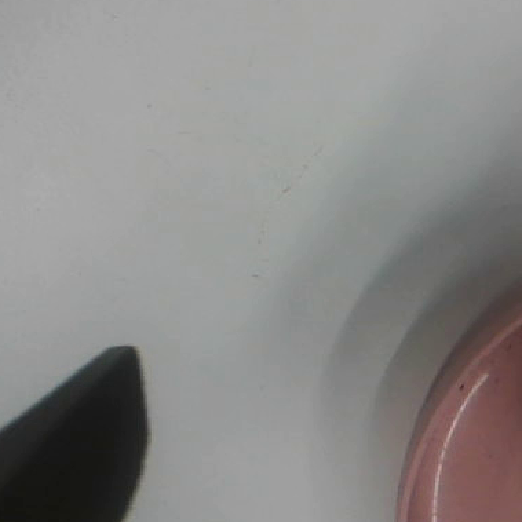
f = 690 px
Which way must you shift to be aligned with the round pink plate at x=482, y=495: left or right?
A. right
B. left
A
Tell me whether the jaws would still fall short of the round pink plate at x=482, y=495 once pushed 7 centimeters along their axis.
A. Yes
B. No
A
